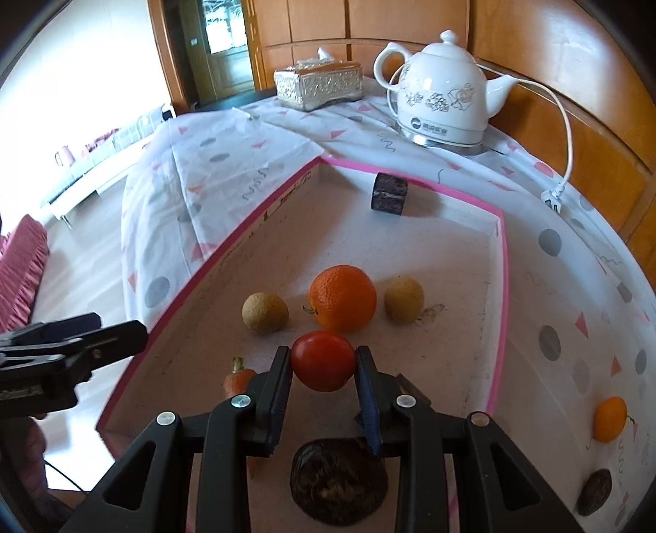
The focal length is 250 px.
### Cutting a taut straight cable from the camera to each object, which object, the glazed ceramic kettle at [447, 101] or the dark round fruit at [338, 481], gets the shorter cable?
the dark round fruit

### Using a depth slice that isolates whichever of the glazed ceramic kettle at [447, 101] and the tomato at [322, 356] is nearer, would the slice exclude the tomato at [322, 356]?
no

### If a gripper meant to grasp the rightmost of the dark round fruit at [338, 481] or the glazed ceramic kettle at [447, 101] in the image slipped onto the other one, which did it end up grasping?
the dark round fruit

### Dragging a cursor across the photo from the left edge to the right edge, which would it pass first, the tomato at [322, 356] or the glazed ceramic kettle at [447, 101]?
the tomato

